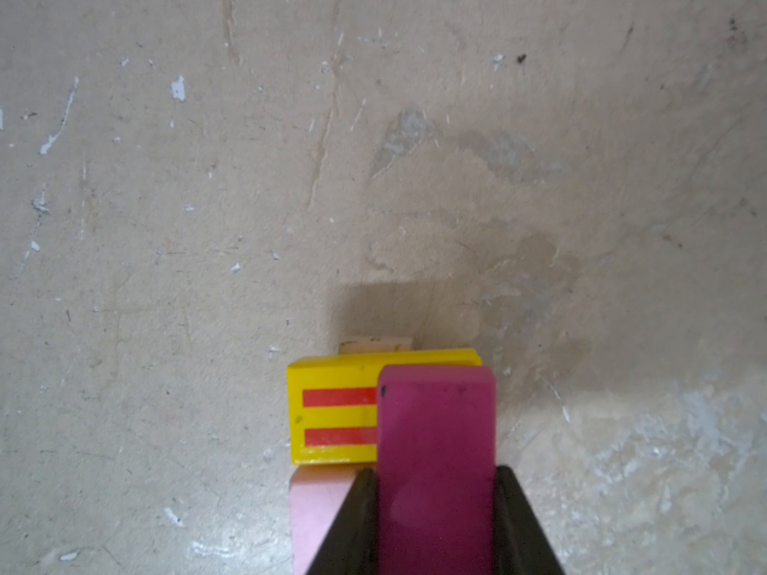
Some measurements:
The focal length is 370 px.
(1) If a tool sweeps the pale pink wooden block at (315, 516) rightward in the camera image, does the pale pink wooden block at (315, 516) get closer to the magenta rectangular wooden block at (436, 410)?
Solution: yes
(2) If the photo were rotated 180 degrees, which side of the magenta rectangular wooden block at (436, 410) would the pale pink wooden block at (315, 516) be on, left or right?
Solution: right
(3) Using screen coordinates where y increases downward, is the dy needed to move a cursor from the pale pink wooden block at (315, 516) to the magenta rectangular wooden block at (436, 410) positive or negative?
Solution: negative
